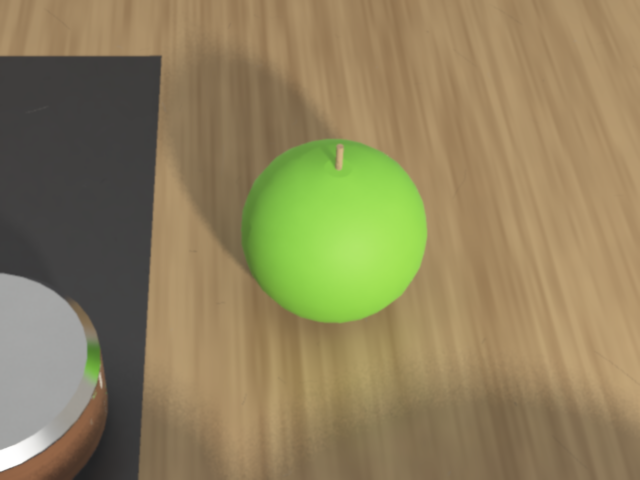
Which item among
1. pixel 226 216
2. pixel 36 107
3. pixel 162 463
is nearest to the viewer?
pixel 162 463

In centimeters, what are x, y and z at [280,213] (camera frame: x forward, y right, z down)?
(40.1, -1.4, -0.9)

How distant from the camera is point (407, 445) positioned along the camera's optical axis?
40.3 centimetres

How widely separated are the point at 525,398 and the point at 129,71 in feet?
0.802

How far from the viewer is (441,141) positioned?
0.514 meters

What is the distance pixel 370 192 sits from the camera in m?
0.401

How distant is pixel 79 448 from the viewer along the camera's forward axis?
1.237 feet

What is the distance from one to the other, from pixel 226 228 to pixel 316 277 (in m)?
0.083

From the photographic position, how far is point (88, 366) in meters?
0.378

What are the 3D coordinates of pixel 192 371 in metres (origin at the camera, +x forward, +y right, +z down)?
(0.421, -0.047, 0.048)

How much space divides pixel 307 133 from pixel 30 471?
0.697ft

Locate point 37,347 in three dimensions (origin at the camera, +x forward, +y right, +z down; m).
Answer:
(0.381, -0.094, 0.036)

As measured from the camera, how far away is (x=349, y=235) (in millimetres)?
395

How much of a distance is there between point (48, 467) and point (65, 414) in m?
0.018

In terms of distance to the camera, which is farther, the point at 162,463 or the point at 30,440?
the point at 162,463

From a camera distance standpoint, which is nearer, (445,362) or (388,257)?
(388,257)

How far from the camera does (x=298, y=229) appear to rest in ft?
1.304

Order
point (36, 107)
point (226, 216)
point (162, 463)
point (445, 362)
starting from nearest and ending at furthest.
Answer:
point (162, 463), point (445, 362), point (226, 216), point (36, 107)

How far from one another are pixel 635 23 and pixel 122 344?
1.040 feet

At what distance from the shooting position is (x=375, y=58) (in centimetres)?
55.3

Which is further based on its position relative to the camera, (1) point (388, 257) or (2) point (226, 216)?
(2) point (226, 216)

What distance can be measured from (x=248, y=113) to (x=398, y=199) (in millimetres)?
137

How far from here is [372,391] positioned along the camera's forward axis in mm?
418
